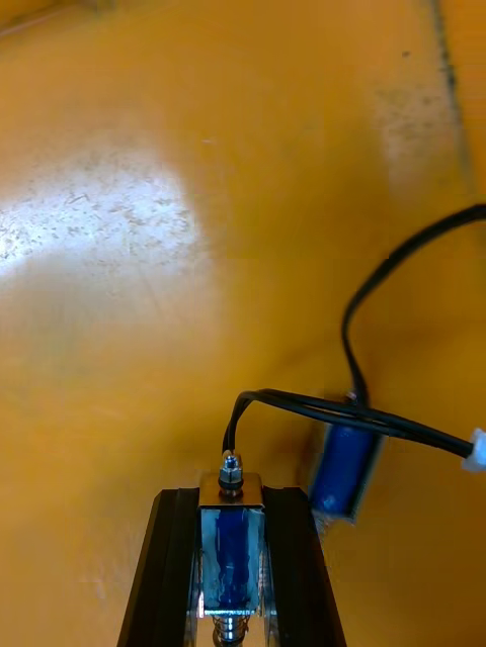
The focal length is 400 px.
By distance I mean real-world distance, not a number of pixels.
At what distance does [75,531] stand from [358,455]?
0.295ft

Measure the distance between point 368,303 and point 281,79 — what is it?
0.207 feet

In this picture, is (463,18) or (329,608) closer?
(329,608)

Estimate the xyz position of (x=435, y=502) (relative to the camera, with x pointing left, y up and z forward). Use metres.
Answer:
(-0.063, -0.058, 0.121)

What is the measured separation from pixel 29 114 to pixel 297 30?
7.2 centimetres

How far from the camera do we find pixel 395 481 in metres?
0.120

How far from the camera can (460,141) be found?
10.3 cm

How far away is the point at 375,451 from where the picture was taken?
10.3 centimetres

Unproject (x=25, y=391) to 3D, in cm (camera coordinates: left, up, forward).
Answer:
(6.0, -2.3, 11.5)

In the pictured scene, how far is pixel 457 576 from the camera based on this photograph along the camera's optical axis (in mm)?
126

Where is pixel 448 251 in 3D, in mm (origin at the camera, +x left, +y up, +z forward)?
(-59, 17, 108)

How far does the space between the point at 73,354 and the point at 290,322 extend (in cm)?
6.2

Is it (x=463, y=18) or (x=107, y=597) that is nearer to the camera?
(x=463, y=18)

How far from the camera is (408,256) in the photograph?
0.108 m

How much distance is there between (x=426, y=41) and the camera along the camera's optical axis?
0.099m

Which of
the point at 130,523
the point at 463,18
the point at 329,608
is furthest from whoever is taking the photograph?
the point at 130,523

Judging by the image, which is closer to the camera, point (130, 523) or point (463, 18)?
point (463, 18)

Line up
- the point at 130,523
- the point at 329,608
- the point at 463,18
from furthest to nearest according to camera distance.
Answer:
the point at 130,523 > the point at 463,18 > the point at 329,608

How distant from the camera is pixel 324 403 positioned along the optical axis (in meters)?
0.111

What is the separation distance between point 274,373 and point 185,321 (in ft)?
0.096

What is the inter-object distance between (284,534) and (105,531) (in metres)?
0.067

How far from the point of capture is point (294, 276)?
10.9 cm

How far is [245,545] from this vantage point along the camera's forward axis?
0.089m
